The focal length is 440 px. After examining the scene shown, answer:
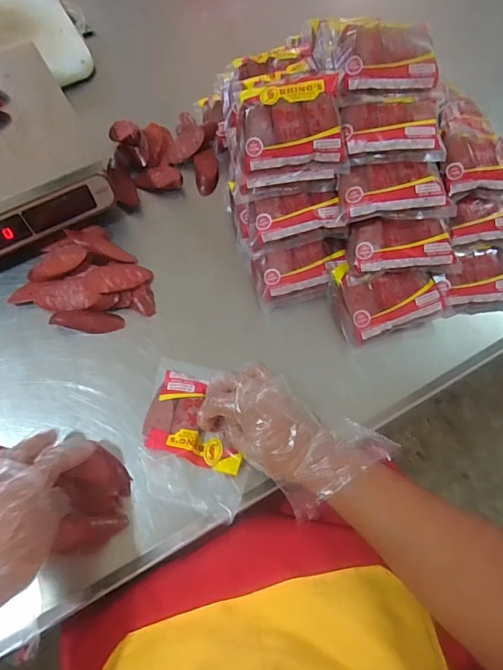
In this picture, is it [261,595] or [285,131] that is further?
[285,131]

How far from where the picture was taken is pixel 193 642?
421mm

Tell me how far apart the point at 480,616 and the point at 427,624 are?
8.2 cm

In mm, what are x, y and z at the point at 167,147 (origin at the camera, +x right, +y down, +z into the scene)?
(-133, -299, 709)

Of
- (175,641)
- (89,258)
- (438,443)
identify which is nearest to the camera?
(175,641)

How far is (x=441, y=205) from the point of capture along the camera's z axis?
0.549 meters

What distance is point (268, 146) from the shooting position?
552 mm

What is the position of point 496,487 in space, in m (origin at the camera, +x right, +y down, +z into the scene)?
(0.699, 0.438, 1.272)

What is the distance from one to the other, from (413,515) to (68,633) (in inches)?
15.06

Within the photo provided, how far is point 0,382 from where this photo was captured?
0.569 meters

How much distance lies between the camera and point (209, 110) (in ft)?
2.323

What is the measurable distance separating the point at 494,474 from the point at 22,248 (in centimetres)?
132.1

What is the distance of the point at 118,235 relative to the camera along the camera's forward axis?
2.180 feet

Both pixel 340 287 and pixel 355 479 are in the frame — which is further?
pixel 340 287

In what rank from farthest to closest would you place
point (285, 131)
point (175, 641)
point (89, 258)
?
point (89, 258) > point (285, 131) > point (175, 641)

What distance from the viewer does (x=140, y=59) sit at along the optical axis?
2.762ft

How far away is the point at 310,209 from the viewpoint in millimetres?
575

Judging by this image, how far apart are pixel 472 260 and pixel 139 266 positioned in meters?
0.457

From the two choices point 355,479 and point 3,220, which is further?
point 3,220

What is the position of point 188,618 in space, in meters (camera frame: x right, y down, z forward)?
(-0.065, 0.290, 0.454)

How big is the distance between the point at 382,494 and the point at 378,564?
8.5 centimetres

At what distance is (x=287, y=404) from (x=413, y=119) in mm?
380

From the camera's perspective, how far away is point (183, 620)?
454 millimetres
